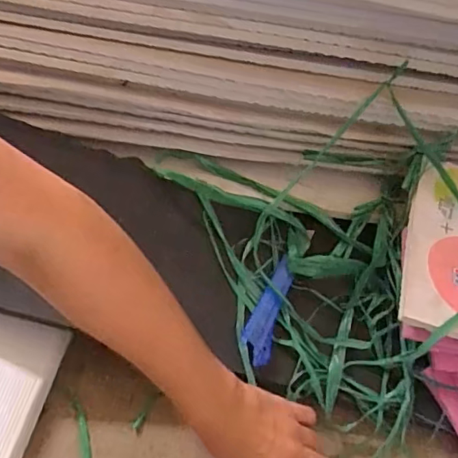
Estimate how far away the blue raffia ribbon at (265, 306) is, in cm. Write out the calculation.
Opposite edges: (285, 255), (252, 366)
True size ≈ 11.8 cm
Size in the image = √((285 - 252)² + (366 - 255)²) = 116 px
Focal length ≈ 500 px
Distance = focal length · true size / size in the image = 500 · 11.8 / 116 = 50.9 cm
